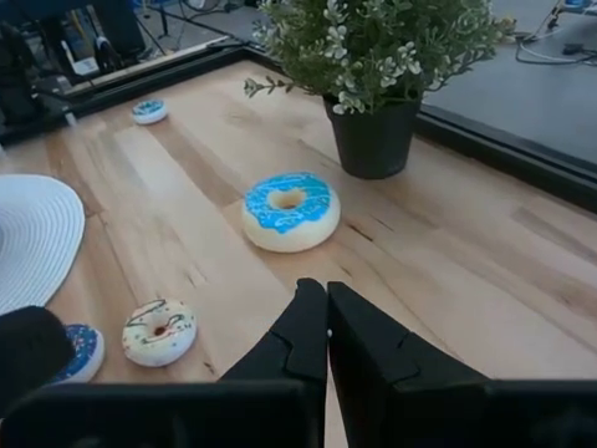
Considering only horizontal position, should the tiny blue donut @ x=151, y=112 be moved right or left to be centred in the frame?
Right
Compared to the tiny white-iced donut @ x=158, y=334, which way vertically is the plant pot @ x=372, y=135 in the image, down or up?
Up
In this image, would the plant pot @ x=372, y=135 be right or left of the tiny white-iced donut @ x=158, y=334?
Right
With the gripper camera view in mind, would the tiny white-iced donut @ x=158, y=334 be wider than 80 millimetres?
No
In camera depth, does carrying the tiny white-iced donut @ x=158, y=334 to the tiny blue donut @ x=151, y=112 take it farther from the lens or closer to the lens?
Farther
